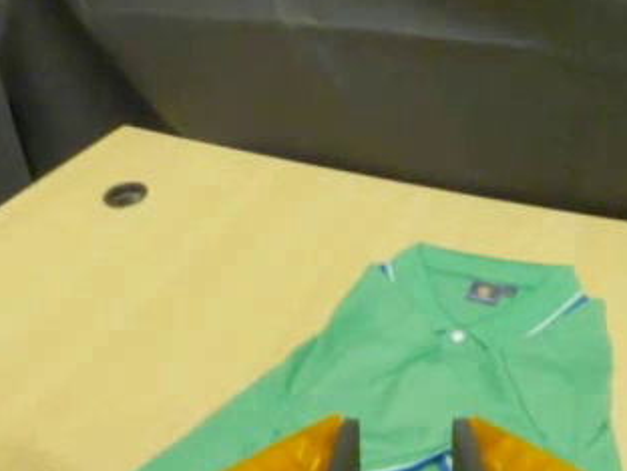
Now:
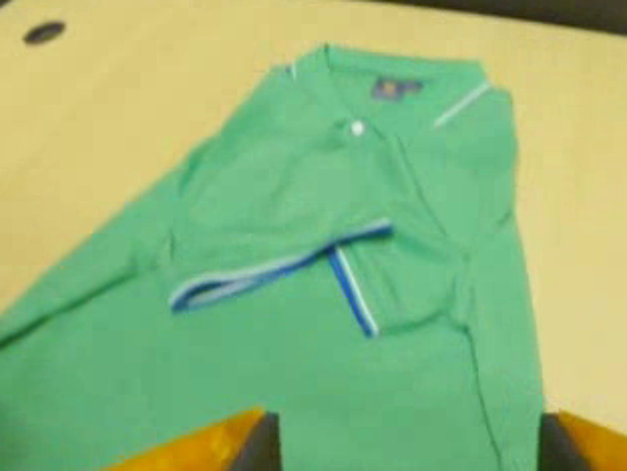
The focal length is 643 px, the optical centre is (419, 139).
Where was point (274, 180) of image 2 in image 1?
[379, 391]
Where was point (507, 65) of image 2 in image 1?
[596, 267]
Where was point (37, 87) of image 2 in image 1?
[123, 253]
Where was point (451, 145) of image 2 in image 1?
[548, 355]
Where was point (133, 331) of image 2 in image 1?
out of view
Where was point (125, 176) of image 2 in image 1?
[224, 374]
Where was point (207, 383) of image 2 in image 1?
out of view
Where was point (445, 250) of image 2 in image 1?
hidden
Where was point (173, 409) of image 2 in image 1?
out of view
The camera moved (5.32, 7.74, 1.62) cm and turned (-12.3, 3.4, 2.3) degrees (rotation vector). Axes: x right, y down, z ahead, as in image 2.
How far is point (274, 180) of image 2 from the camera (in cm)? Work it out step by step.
In image 1: (379, 391)
Lens distortion: too large to triangulate
Estimated depth ≈ 44.7 cm
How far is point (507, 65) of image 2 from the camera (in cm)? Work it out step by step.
In image 1: (596, 267)
Lens distortion: too large to triangulate
Estimated depth ≈ 58.8 cm
